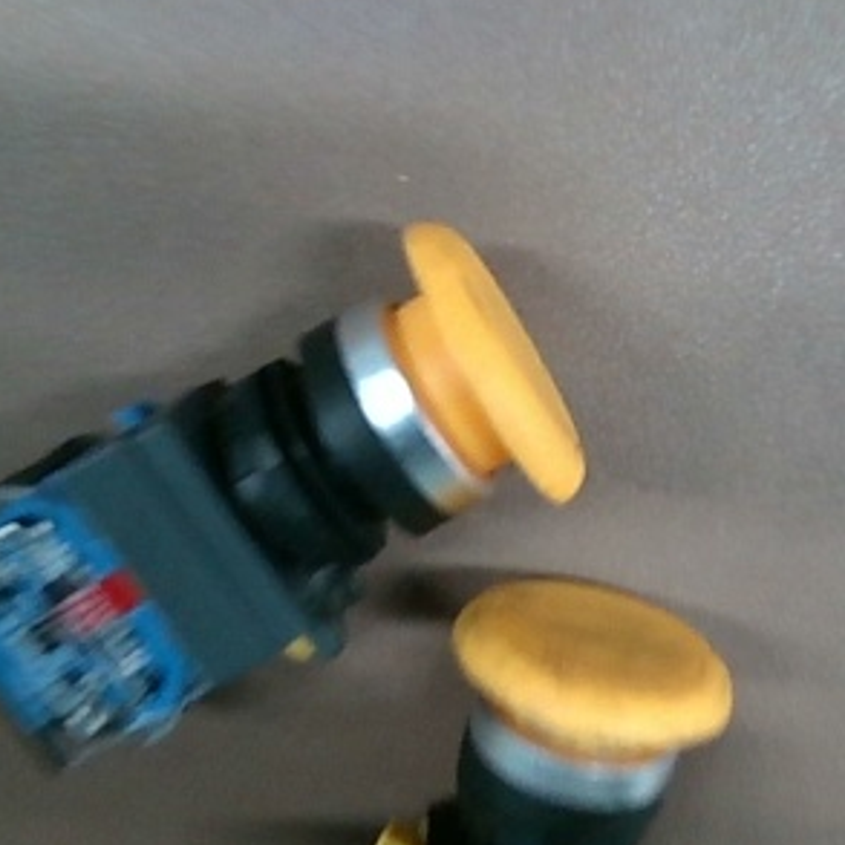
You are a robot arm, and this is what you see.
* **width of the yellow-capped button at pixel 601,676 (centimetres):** 3.7
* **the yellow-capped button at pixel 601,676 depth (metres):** 0.145
